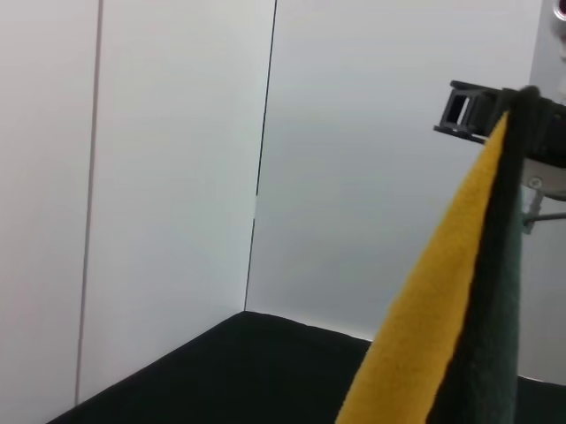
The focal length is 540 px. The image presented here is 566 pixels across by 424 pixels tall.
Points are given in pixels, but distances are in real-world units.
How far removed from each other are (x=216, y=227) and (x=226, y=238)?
41mm

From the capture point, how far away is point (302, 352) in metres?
0.780

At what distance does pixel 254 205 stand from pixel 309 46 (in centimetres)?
26.3

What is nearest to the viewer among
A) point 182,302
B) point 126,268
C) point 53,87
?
point 53,87

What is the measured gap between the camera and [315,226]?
861 millimetres

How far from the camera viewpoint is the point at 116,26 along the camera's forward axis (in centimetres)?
52.0

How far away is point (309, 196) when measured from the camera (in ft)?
2.814

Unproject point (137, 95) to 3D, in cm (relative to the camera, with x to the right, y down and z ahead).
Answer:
(-14.6, -12.4, 56.7)

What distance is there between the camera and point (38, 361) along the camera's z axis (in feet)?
1.652

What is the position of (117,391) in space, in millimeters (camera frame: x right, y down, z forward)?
(-180, 200, 611)

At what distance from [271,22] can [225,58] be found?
0.150 meters

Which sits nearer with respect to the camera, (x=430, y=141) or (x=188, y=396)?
(x=188, y=396)

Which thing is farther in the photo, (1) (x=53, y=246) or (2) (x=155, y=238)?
(2) (x=155, y=238)

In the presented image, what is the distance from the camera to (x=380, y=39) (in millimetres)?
787

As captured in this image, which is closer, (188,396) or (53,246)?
(53,246)

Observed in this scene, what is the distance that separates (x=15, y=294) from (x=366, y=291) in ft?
1.741

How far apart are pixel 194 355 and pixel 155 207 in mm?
226

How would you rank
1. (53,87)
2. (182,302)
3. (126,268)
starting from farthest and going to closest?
(182,302)
(126,268)
(53,87)

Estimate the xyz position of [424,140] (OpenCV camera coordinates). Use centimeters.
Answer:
(21.5, -10.8, 78.5)

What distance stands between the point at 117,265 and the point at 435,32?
1.744ft

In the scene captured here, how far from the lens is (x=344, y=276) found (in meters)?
0.856

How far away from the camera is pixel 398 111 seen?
79.2 centimetres

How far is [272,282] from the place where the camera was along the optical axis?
90.0 centimetres
